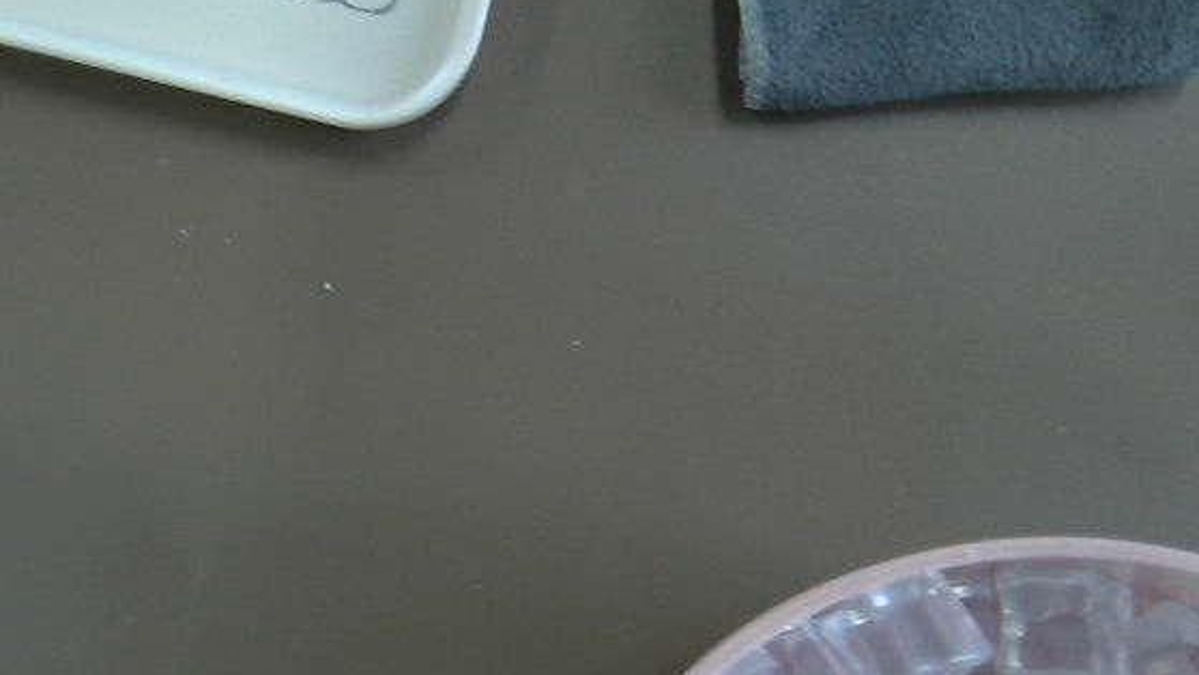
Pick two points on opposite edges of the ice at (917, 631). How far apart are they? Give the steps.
Actual size: about 2.7 cm
Opposite edges: (853, 674), (961, 602)
Size in pixels = sqrt((961 - 853)^2 + (674 - 602)^2) = 130 px
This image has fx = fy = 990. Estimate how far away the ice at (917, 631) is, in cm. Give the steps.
Distance from the camera = focal length * actual size / size in pixels = 990 * 2.7 / 130 = 20.6 cm
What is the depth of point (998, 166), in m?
0.276
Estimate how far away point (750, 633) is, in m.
0.189
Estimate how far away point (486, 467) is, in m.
0.290
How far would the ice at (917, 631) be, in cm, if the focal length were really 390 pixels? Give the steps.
Distance from the camera = focal length * actual size / size in pixels = 390 * 2.7 / 130 = 8.1 cm
